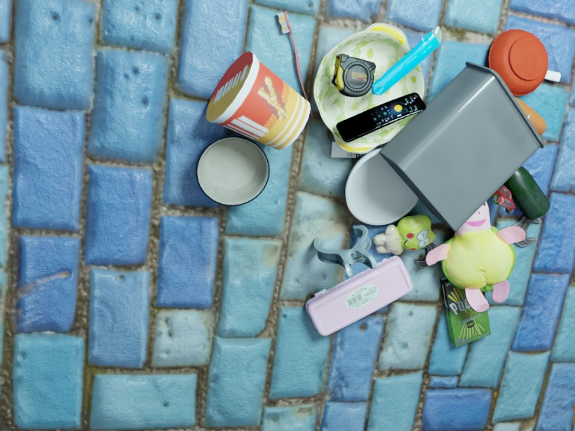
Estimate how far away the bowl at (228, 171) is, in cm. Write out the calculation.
Opposite edges: (196, 171), (269, 171)
Actual size ≈ 11.9 cm
Apparent size = 269 − 196 = 73 px
Focal length ≈ 640 px
Distance = focal length × actual size / apparent size = 640 × 11.9 / 73 = 104.3 cm
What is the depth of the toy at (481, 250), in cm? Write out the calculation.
Opposite edges: (517, 224), (456, 287)
Actual size ≈ 16.4 cm
Apparent size = √((517 − 456)² + (287 − 224)²) = 88 px
Distance = focal length × actual size / apparent size = 640 × 16.4 / 88 = 119.3 cm
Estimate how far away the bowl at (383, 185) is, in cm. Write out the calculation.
Opposite edges: (358, 160), (401, 218)
Actual size ≈ 12.8 cm
Apparent size = √((401 − 358)² + (218 − 160)²) = 72 px
Distance = focal length × actual size / apparent size = 640 × 12.8 / 72 = 113.8 cm
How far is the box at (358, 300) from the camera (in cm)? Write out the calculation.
Opposite edges: (311, 321), (408, 272)
Actual size ≈ 20.2 cm
Apparent size = √((408 − 311)² + (321 − 272)²) = 109 px
Distance = focal length × actual size / apparent size = 640 × 20.2 / 109 = 118.6 cm
